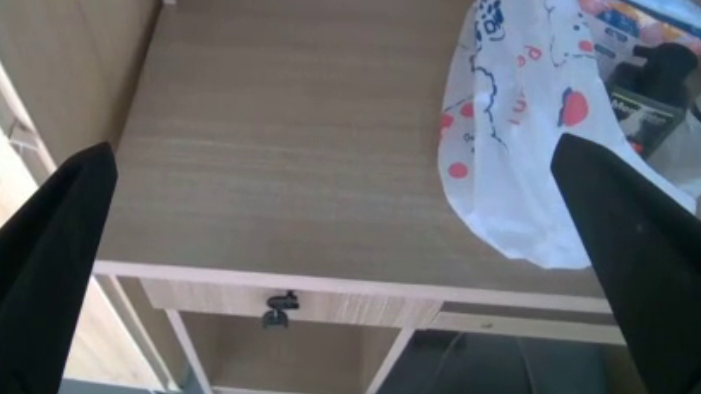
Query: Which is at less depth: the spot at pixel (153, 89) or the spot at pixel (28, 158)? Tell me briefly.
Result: The spot at pixel (28, 158) sits closer.
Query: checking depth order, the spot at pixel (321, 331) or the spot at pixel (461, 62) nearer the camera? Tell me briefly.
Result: The spot at pixel (461, 62) is nearer.
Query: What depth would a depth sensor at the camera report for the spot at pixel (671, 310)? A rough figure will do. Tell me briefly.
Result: Depth: 100mm.
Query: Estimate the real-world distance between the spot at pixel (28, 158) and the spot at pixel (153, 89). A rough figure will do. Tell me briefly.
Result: Around 175mm.
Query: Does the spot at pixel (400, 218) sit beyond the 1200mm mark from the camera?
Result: no
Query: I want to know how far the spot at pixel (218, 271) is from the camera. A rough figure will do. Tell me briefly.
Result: Depth: 466mm.
